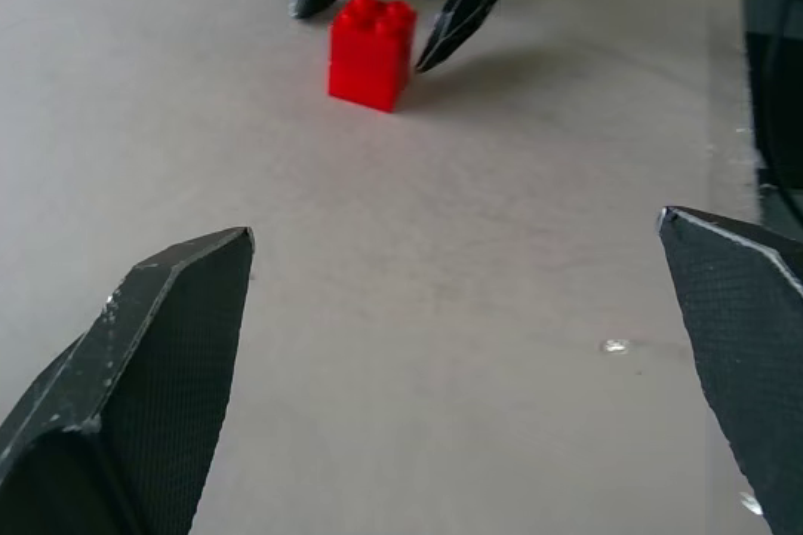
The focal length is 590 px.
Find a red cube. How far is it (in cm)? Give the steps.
Pixel: (372, 31)
Edge pixels: (331, 47), (409, 56)
Apparent size = sqrt((409 - 331)**2 + (56 - 47)**2) = 79 px
Real size ~ 3.4 cm
Depth = focal length * real size / apparent size = 590 * 3.4 / 79 = 25.4 cm
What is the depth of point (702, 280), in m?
0.088
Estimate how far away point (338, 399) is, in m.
0.170
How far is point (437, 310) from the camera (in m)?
0.197
